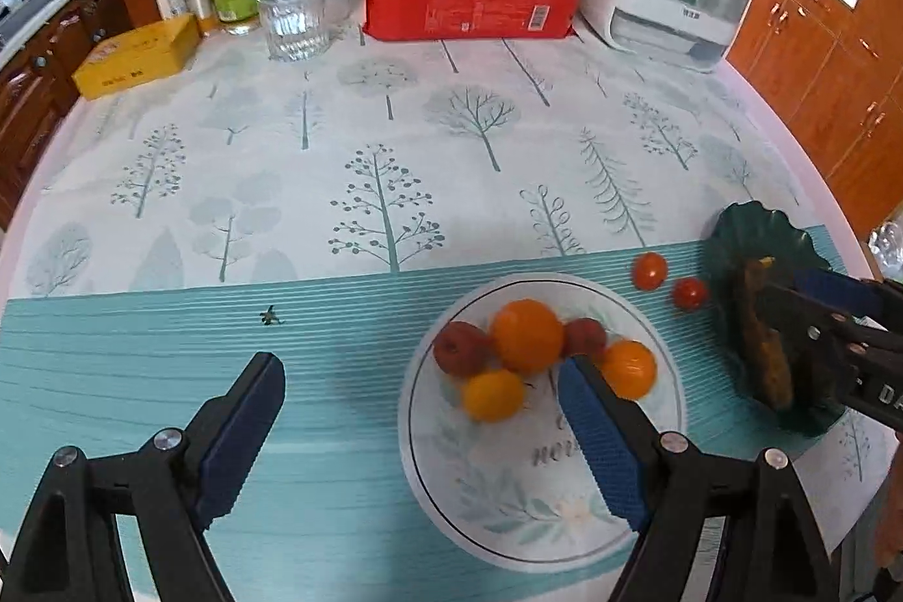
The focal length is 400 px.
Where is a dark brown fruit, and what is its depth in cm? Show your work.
Pixel: (459, 347)
Edge pixels: (435, 339), (488, 361)
Apparent size = √((488 - 435)² + (361 - 339)²) = 57 px
Physical size ≈ 3.4 cm
Depth = focal length × physical size / apparent size = 400 × 3.4 / 57 = 23.9 cm
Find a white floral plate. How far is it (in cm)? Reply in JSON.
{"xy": [510, 491], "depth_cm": 20.2}
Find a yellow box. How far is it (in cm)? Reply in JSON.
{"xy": [157, 51], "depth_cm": 38.4}
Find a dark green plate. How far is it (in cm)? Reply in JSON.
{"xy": [749, 230], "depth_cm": 29.5}
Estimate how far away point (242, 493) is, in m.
0.192
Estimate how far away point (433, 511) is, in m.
0.195
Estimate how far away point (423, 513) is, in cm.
19.4
